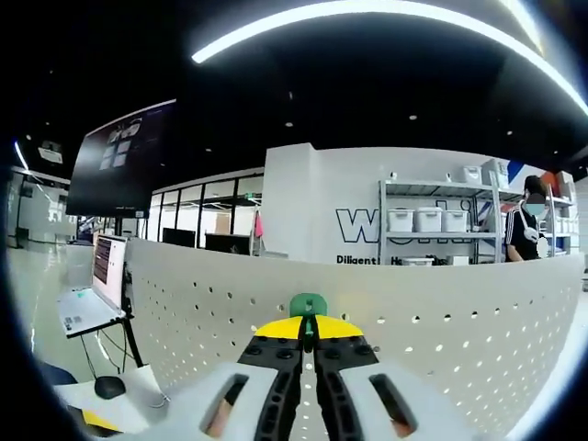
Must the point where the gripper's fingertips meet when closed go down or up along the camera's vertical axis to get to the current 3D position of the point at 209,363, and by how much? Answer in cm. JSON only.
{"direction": "down", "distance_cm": 10.7}

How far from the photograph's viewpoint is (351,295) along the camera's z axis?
0.417ft

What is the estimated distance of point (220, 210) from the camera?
393.6 cm

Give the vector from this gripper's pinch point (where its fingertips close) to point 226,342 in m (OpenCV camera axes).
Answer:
(-0.090, 0.062, 0.031)

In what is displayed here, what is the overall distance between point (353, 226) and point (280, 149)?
1605mm

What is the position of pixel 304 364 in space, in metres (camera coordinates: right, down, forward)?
(0.000, 0.115, 0.131)

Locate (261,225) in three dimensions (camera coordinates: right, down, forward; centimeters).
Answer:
(-62.5, -0.1, 274.2)

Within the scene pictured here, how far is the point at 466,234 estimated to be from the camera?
5.245 feet

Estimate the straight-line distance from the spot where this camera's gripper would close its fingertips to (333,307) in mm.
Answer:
10

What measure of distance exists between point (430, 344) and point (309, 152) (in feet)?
9.346

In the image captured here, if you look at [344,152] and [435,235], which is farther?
[344,152]

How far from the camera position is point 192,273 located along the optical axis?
0.586 feet

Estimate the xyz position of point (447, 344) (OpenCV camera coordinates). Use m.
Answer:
(0.109, 0.092, 0.097)

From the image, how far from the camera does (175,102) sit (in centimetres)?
39.2

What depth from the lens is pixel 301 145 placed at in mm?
2764

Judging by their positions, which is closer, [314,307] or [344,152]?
[314,307]

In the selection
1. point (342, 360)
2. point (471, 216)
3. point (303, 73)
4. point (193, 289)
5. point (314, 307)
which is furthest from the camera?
point (471, 216)

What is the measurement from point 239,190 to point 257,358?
400.1 cm

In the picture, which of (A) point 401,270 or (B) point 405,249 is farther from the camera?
(B) point 405,249

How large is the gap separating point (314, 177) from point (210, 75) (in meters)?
1.996

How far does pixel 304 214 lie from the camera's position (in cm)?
260.0

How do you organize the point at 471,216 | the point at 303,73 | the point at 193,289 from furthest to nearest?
1. the point at 471,216
2. the point at 303,73
3. the point at 193,289

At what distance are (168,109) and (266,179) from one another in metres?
2.483

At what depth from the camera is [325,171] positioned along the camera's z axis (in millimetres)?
2776

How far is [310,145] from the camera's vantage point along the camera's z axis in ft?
9.054

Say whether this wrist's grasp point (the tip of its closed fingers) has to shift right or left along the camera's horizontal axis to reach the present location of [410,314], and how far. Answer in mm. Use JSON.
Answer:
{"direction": "right", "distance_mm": 63}

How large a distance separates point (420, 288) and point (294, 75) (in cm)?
231.0
